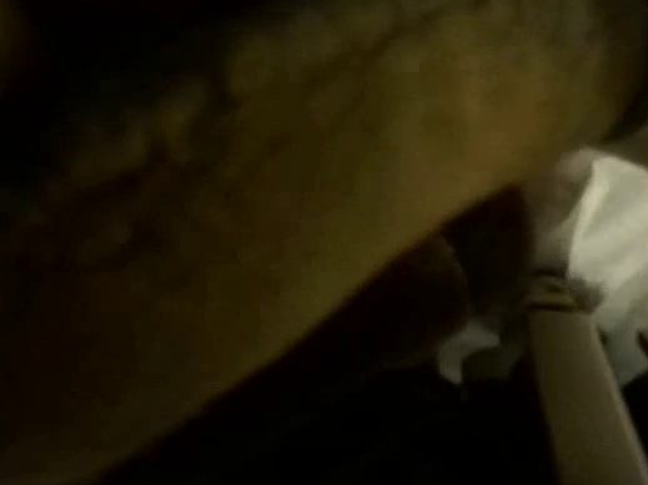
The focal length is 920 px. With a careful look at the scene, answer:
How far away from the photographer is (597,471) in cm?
9.5

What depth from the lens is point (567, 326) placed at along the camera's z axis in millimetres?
126

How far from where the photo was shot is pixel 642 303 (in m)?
0.143

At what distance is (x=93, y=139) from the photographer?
0.298 ft

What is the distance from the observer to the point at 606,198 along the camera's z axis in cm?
13.2
